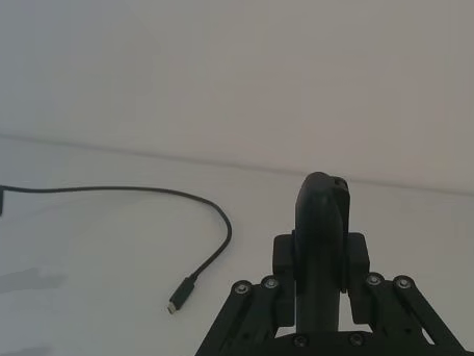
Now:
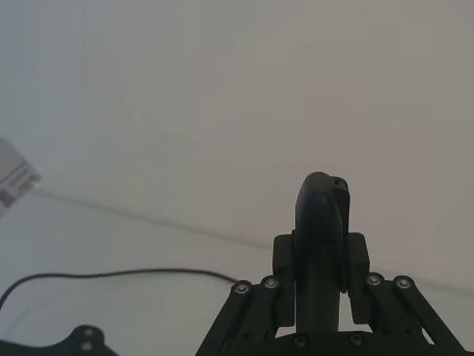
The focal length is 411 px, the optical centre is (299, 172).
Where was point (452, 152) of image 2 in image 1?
[404, 35]
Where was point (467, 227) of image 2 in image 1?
[422, 114]
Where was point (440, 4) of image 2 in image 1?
out of view
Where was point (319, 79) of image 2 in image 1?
out of view
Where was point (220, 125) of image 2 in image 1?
[159, 27]
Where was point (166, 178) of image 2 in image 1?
[109, 94]
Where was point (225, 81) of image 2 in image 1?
out of view
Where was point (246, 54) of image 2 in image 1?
out of view
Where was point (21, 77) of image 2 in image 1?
out of view
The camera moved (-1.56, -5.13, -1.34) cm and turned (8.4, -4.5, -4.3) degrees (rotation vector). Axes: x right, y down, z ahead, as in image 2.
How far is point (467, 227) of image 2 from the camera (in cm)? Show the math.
Same point in image 1: (422, 114)
Lens distortion: small
Without the rotation = (422, 114) rotated by (-8.4, 4.5, 4.3) degrees = (459, 185)
Parallax in y = 185 - 227 = -42 px
Pixels from centre = 185 - 172 = 13 px
Depth = (focal length * move down - pixels from centre * move ahead) / parallax = (411 * (-5.13) - 13 * (-1.34)) / (-42) = (-2108.43 - (-17.42)) / (-42) = -2091.01 / (-42) = 49.8 cm
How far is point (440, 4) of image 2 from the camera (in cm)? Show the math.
Same point in image 1: out of view, so can't triangulate
Depth by eye: about 42.9 cm
